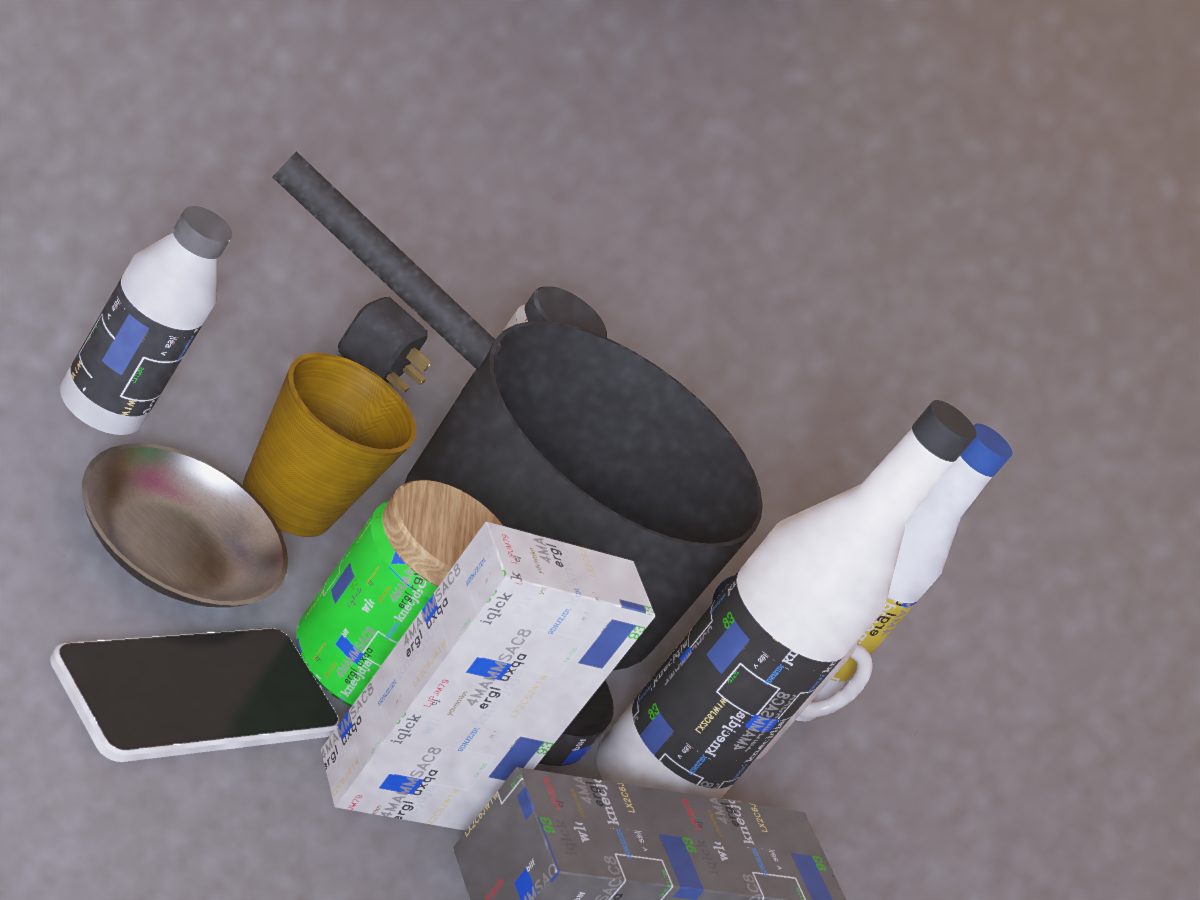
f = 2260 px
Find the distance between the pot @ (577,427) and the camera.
1.52 m.
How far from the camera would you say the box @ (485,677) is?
1.14 m.
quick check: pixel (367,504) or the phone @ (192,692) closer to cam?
The phone @ (192,692).
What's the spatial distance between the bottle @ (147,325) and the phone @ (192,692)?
0.22 m.
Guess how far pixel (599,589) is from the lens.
1.13 m.
